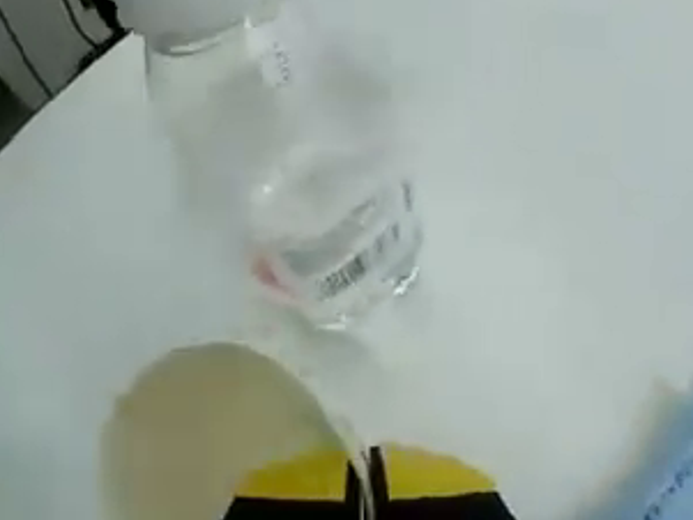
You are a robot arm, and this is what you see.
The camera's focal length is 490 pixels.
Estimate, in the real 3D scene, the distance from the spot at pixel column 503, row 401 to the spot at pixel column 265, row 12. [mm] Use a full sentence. The actual distance between the spot at pixel column 503, row 401 and the spot at pixel column 265, row 12 is close to 164 mm.
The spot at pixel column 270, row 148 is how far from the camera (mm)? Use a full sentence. From the lens, the spot at pixel column 270, row 148 is about 99 mm away.
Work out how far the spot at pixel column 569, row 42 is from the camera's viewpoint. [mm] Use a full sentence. The spot at pixel column 569, row 42 appears at a camera distance of 243 mm.
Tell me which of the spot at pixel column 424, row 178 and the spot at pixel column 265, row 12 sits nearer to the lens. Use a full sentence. For the spot at pixel column 424, row 178 versus the spot at pixel column 265, row 12, closer to the camera is the spot at pixel column 265, row 12.
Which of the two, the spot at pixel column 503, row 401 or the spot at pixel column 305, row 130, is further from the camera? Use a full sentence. Checking the spot at pixel column 503, row 401 against the spot at pixel column 305, row 130, the farther from the camera turns out to be the spot at pixel column 305, row 130.
